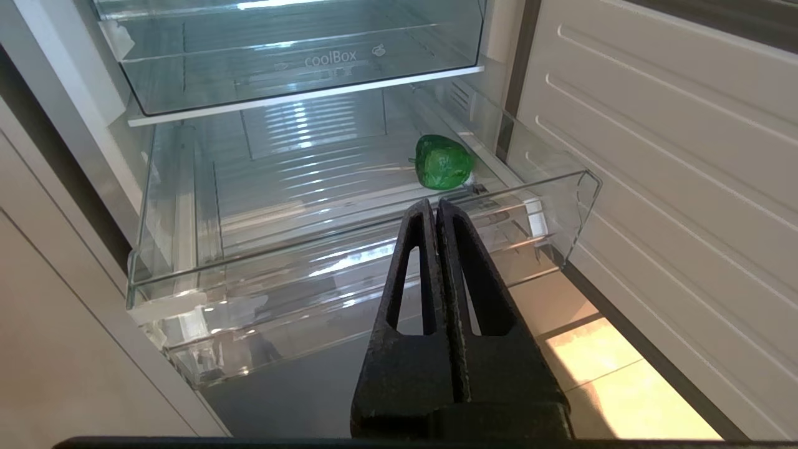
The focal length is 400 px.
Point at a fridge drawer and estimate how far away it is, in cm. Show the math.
Location: (209, 53)
Endpoints: (116, 57), (476, 57)
Size in the image = 476 - 116 = 360 px
Physical size: about 43.3 cm
Depth = focal length * physical size / size in the image = 400 * 43.3 / 360 = 48.1 cm
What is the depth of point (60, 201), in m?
0.468
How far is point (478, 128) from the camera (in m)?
0.644
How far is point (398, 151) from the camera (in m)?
0.681
